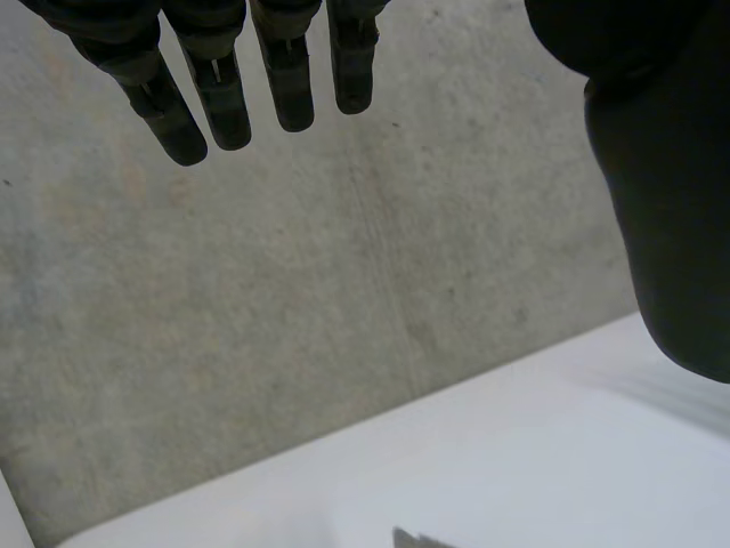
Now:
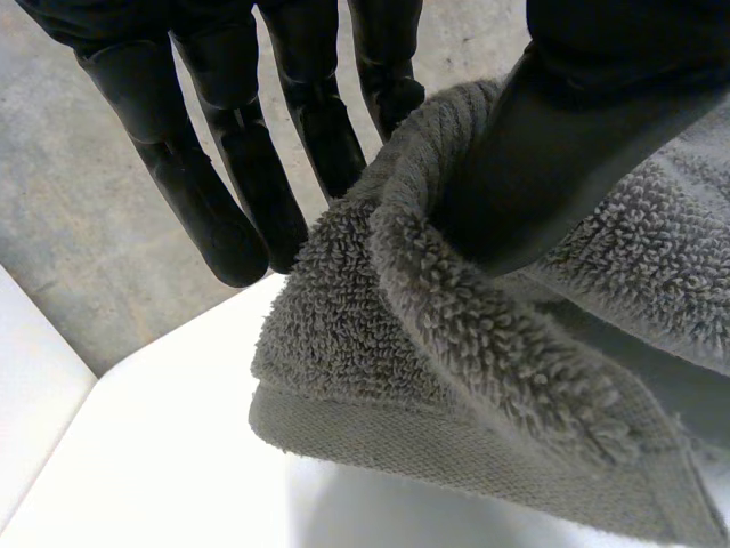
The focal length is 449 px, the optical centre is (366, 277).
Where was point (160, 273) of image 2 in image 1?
[137, 451]
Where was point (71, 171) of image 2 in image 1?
[80, 345]
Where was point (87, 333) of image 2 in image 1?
[44, 504]
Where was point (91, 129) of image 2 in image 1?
[111, 311]
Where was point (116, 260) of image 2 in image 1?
[98, 433]
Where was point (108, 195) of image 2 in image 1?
[109, 371]
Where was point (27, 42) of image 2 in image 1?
[79, 233]
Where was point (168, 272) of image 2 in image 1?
[145, 450]
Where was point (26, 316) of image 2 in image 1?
out of view
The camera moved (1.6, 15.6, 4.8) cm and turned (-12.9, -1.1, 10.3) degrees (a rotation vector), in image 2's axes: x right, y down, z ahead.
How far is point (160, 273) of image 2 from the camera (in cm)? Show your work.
In image 1: (137, 451)
Lens distortion: small
With the camera's turn undone = (137, 451) rotated by (12.9, 1.1, -10.3) degrees = (186, 376)
Parallax in y = 376 - 273 = 103 px
Pixels from centre = 376 - 277 = 99 px
Depth = (focal length * move down - pixels from centre * move ahead) / parallax = (449 * 15.6 - 99 * 4.8) / 103 = (7004.4 - 475.2) / 103 = 6529.2 / 103 = 63.4 cm
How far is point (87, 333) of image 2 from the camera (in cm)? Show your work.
In image 1: (44, 504)
Lens distortion: small
With the camera's turn undone = (44, 504) rotated by (12.9, 1.1, -10.3) degrees = (118, 433)
Parallax in y = 433 - 333 = 100 px
Pixels from centre = 433 - 277 = 156 px
Depth = (focal length * move down - pixels from centre * move ahead) / parallax = (449 * 15.6 - 156 * 4.8) / 100 = (7004.4 - 748.8) / 100 = 6255.6 / 100 = 62.6 cm
